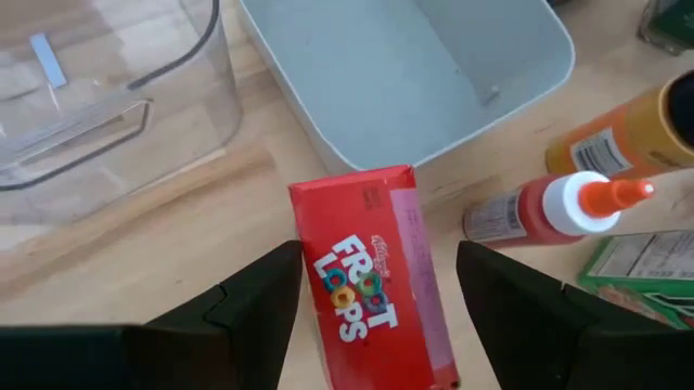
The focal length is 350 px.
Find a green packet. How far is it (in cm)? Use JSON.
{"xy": [637, 274], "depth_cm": 19.9}
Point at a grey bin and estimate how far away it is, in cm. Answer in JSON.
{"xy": [406, 74], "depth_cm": 25.5}
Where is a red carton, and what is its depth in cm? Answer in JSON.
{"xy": [360, 222], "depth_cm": 9.9}
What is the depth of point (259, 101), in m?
0.24
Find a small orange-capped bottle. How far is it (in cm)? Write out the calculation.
Location: (565, 207)
Opposite edges: (554, 176), (563, 242)
Size in the image = √((563 − 554)² + (242 − 176)²) = 67 px
Real size ≈ 3.1 cm
Depth = focal length × real size ÷ size in the image = 350 × 3.1 ÷ 67 = 16.2 cm
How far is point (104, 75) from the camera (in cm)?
23.0
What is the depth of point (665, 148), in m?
0.17
